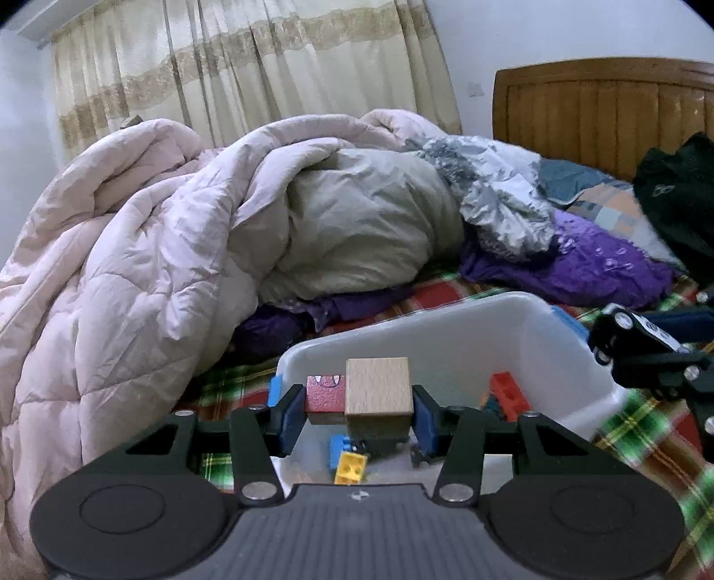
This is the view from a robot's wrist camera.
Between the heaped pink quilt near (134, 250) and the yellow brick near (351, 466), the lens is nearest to the yellow brick.
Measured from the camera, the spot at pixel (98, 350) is 12 in away.
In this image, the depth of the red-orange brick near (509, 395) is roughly 13 in.
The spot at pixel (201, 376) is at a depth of 22 in.
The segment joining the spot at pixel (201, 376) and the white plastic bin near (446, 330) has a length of 17 in.
